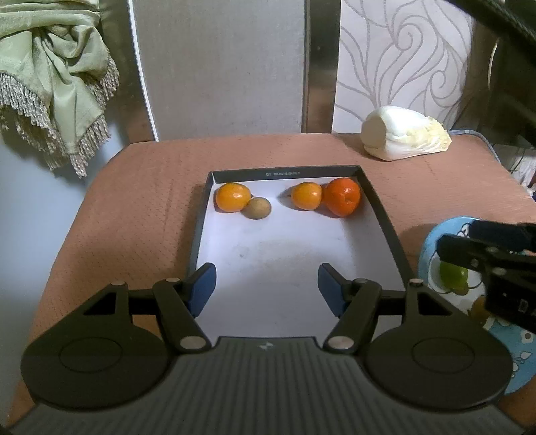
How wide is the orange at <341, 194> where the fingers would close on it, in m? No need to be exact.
0.04
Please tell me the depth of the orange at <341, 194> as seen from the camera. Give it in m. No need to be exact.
0.25
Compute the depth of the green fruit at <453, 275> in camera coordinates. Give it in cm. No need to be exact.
18
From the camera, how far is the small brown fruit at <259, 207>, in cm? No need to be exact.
26
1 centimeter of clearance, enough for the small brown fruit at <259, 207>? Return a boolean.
False
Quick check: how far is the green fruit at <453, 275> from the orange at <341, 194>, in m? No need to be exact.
0.14
